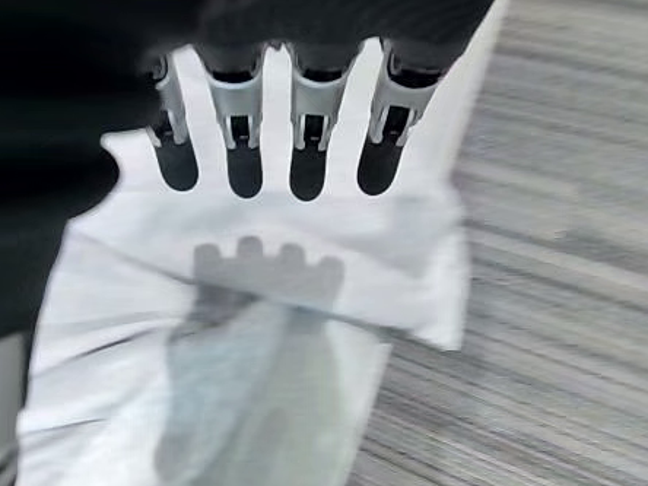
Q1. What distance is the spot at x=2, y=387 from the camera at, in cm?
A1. 6.2 centimeters

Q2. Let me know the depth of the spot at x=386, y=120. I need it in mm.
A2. 150 millimeters

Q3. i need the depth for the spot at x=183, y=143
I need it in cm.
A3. 16.1 centimeters

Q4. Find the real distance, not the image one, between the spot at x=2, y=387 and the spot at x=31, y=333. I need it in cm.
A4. 0.9 centimeters

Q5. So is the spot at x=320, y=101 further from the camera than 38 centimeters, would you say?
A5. no

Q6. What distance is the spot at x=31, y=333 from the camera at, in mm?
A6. 65 millimeters

